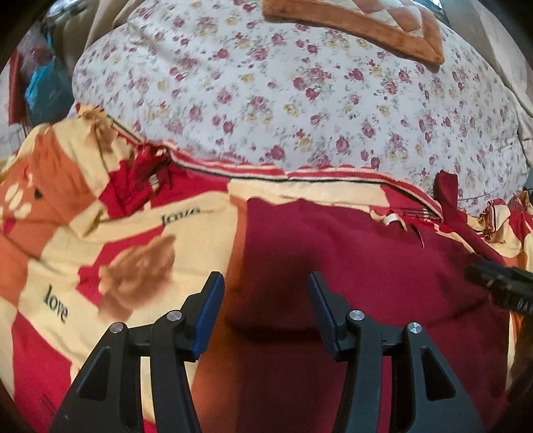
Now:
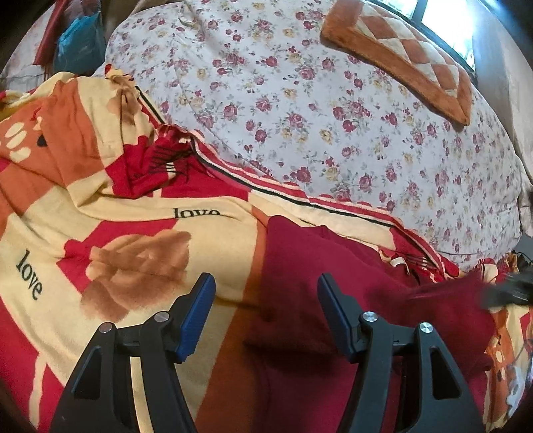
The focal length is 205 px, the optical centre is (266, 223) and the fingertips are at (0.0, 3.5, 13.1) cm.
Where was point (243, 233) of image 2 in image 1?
[223, 224]
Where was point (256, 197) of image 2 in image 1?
[235, 186]
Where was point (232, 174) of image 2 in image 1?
[209, 170]
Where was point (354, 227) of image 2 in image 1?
[340, 191]
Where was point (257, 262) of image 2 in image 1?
[238, 247]
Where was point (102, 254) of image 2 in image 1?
[108, 271]
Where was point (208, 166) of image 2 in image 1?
[186, 169]
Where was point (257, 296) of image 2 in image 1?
[239, 279]
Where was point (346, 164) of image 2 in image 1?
[317, 131]
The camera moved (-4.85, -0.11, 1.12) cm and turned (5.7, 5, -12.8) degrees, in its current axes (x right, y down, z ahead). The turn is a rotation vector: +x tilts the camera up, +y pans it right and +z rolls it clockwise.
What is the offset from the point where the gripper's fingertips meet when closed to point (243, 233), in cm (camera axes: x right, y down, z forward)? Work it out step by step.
In image 1: (223, 224)
Lens distortion: small
Corrected for the turn = (223, 224) rotated by (-5.7, -5, 12.8) degrees = (202, 233)
Disparity in x = 202 − 243 = -41 px
Pixels from centre = 202 − 266 = -64 px
Depth = (focal length × move right − pixels from centre × move ahead) ÷ disparity = (205 × (-4.85) − (-64) × 1.12) ÷ (-41) = (-994.25 − (-71.68)) ÷ (-41) = -922.57 ÷ (-41) = 22.5 cm
Right of the camera = (x − centre x) × depth ÷ focal length = (243 − 266) × 22.5 ÷ 205 = -2.5 cm
Down from the camera = (y − centre y) × depth ÷ focal length = (233 − 223) × 22.5 ÷ 205 = 1.1 cm
Offset = (right, down, depth) − fingertips = (-2.5, 1.1, 22.5) − (0.0, 3.5, 13.1) = (-2.5, -2.4, 9.4) cm
Between the fingers? no
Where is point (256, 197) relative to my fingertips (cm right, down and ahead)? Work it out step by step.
In image 1: (235, 186)
Lens distortion: small
Corrected for the turn = (235, 186) rotated by (-5.7, -5, 12.8) degrees = (224, 198)
Disparity in x = 224 − 256 = -32 px
Pixels from centre = 224 − 266 = -42 px
Depth = (focal length × move right − pixels from centre × move ahead) ÷ disparity = (205 × (-4.85) − (-42) × 1.12) ÷ (-32) = (-994.25 − (-47.04)) ÷ (-32) = -947.21 ÷ (-32) = 29.6 cm
Right of the camera = (x − centre x) × depth ÷ focal length = (256 − 266) × 29.6 ÷ 205 = -1.4 cm
Down from the camera = (y − centre y) × depth ÷ focal length = (197 − 223) × 29.6 ÷ 205 = -3.8 cm
Offset = (right, down, depth) − fingertips = (-1.4, -3.8, 29.6) − (0.0, 3.5, 13.1) = (-1.4, -7.3, 16.5) cm
Between the fingers? no
